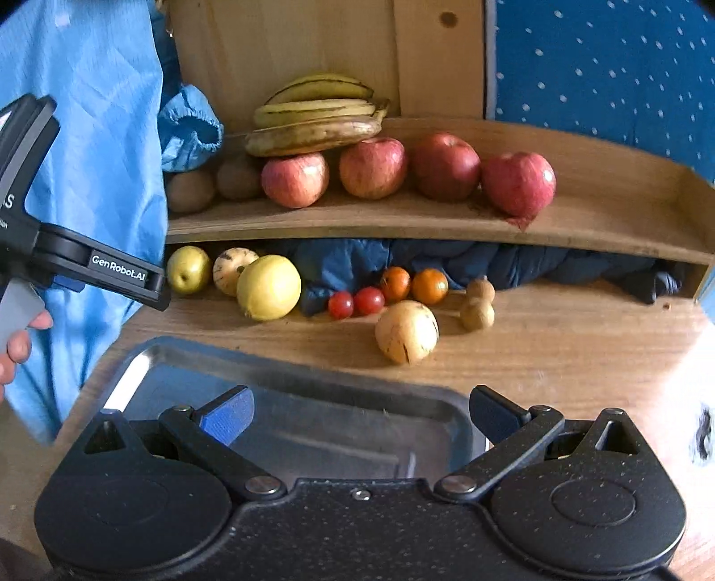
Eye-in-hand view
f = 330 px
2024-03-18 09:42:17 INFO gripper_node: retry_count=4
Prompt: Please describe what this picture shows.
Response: The picture shows a black gripper in front of a metal tray, with assorted fruit and other round produce arranged on a wooden surface and a raised shelf behind it.

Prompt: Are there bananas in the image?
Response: Yes, there are bananas in the image.

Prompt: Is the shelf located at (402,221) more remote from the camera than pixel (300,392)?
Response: Yes.

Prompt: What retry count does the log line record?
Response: The log line records a retry count of 4.

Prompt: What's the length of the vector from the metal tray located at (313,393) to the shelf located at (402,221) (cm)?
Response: ~16.0 centimetres.

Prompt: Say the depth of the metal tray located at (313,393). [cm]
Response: ~23.6 centimetres.

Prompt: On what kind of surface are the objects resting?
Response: A wooden surface.

